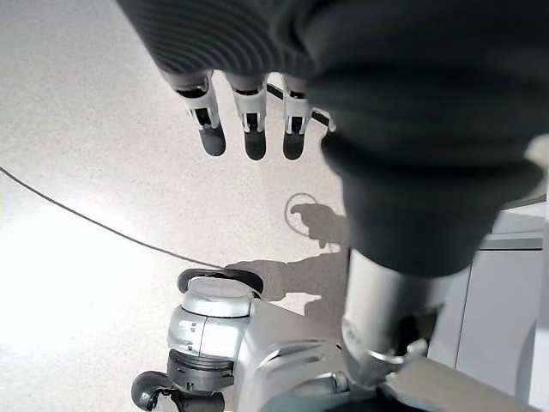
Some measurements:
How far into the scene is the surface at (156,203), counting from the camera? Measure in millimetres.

Roughly 601 millimetres.

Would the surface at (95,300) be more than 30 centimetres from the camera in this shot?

Yes.

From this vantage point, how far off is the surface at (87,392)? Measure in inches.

Roughly 19.8 inches.

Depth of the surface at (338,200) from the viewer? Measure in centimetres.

Roughly 78.0 centimetres.

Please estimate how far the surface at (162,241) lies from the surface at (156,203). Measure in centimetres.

Roughly 8.7 centimetres.

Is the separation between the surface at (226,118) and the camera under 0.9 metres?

Yes.

